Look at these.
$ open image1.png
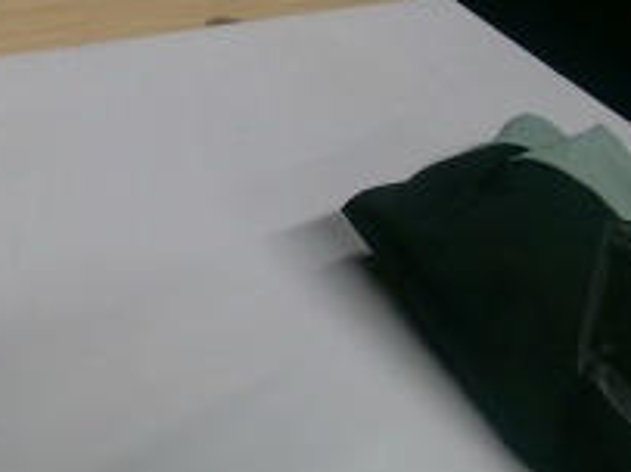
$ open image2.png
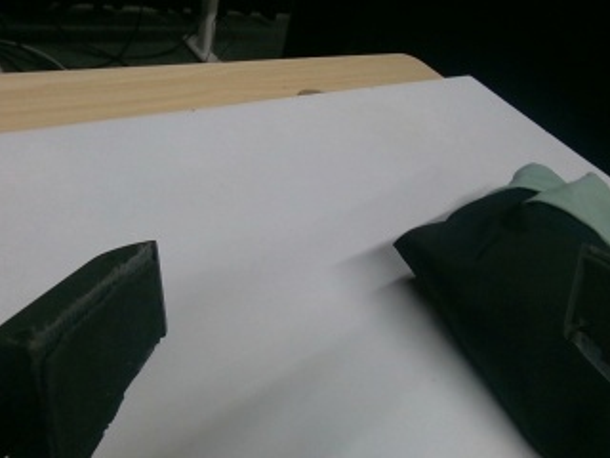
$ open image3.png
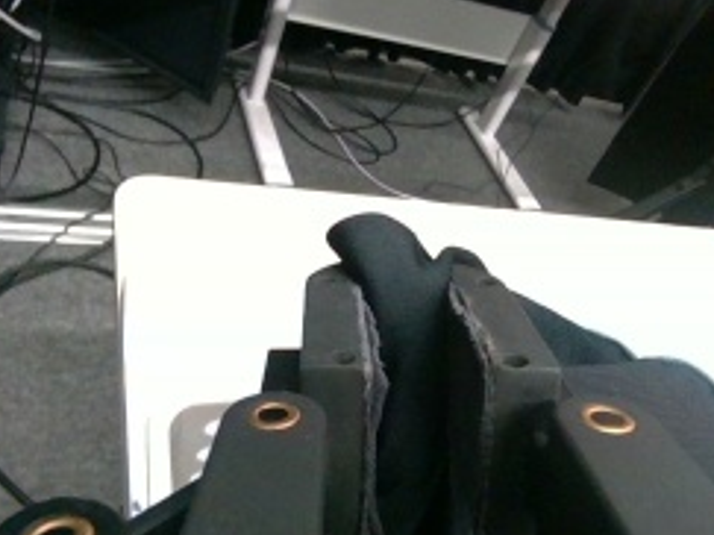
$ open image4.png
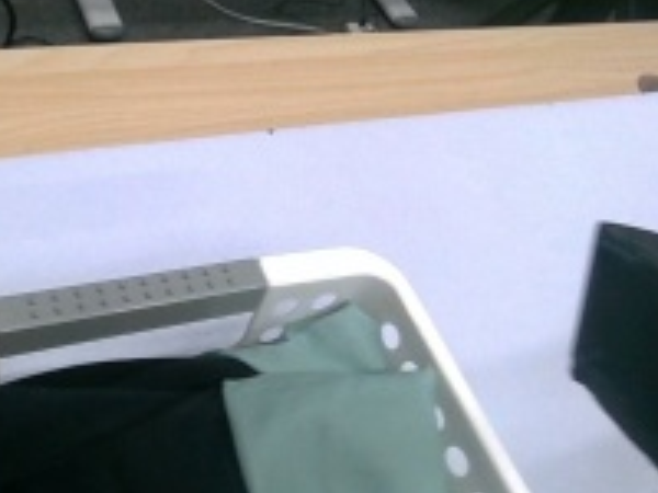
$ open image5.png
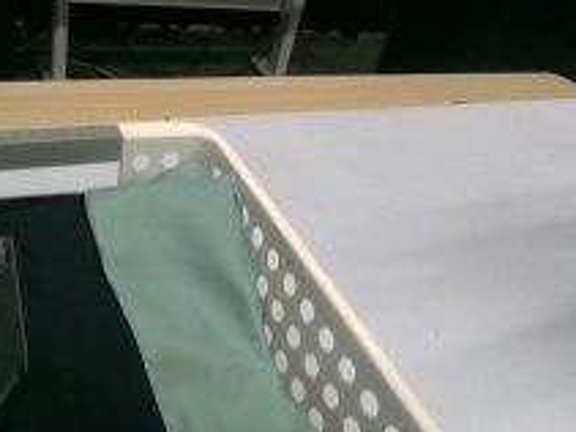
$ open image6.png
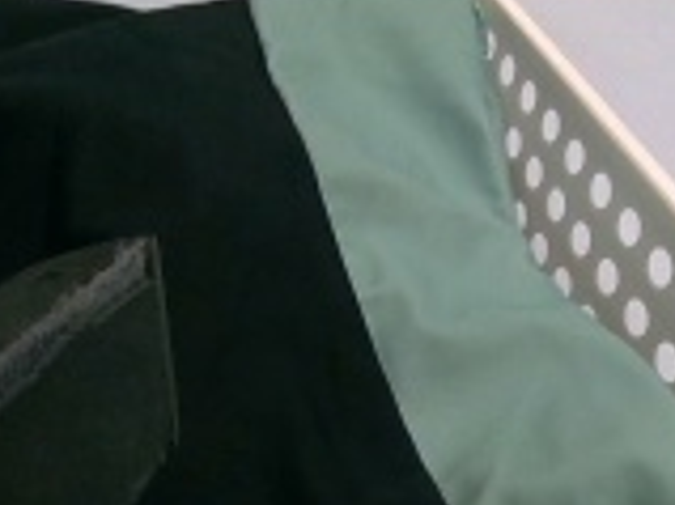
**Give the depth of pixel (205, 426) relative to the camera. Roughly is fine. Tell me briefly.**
Approximately 172 millimeters.

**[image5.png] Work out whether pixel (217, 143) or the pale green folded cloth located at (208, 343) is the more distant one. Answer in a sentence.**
Pixel (217, 143), it's more distant.

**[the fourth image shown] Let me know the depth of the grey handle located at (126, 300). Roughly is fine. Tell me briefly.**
Close to 197 millimeters.

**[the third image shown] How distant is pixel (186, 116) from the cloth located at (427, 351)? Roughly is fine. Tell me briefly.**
Approximately 1637 millimeters.

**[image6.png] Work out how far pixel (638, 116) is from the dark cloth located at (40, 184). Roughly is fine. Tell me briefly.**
About 250 millimeters apart.

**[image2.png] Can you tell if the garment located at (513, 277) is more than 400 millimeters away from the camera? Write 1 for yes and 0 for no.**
0

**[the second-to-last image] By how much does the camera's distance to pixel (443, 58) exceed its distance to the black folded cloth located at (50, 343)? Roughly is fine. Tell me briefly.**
About 1586 millimeters.

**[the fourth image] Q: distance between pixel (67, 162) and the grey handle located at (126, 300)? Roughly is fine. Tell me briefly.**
Around 141 millimeters, point to point.

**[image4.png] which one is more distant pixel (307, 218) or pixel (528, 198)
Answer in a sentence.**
The more distant is pixel (528, 198).

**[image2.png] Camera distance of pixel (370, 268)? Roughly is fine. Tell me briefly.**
Approximately 253 millimeters.

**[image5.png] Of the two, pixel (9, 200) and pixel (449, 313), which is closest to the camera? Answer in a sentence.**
The closer one is pixel (9, 200).

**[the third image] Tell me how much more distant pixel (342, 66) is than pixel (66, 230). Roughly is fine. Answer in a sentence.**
Pixel (342, 66) sits 852 millimeters further back.

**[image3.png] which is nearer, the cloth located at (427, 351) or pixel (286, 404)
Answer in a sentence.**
That would be pixel (286, 404).

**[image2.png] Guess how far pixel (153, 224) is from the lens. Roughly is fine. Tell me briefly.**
231 millimeters.

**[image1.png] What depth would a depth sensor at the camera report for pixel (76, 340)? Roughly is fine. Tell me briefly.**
Around 243 millimeters.

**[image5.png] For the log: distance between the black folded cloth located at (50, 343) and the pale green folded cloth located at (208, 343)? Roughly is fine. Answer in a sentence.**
My estimate is 53 millimeters.

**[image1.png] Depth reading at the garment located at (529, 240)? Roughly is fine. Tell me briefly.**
303 millimeters or so.

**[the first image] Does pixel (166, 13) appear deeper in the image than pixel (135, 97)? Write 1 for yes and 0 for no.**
1

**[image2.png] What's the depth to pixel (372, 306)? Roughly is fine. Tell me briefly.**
Maybe 234 millimeters.

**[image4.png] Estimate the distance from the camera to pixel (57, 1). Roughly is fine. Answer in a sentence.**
It's roughly 1403 millimeters from the lens.

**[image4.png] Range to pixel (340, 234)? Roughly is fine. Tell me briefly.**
About 346 millimeters.

